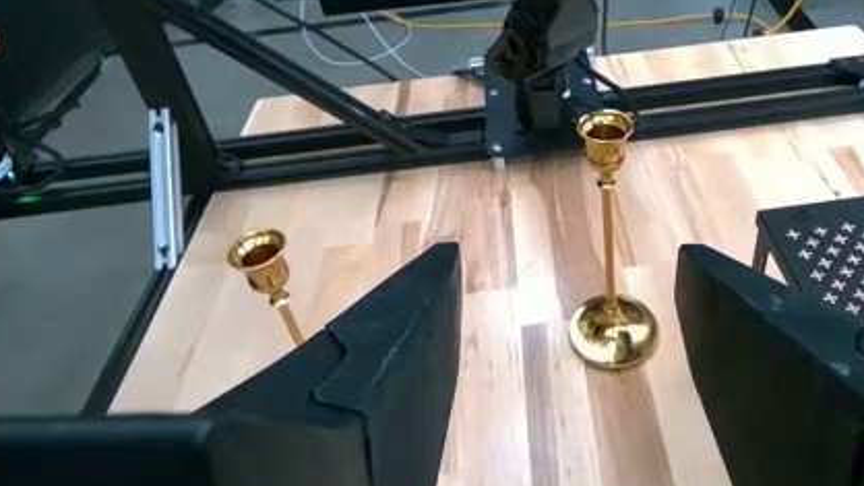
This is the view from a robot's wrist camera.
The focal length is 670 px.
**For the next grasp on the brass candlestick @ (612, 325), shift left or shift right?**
For the brass candlestick @ (612, 325), it's right.

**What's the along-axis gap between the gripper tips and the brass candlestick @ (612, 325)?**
Estimated 0.329 m.

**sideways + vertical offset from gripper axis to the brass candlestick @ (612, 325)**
It's 0.060 m to the right and 0.242 m down.

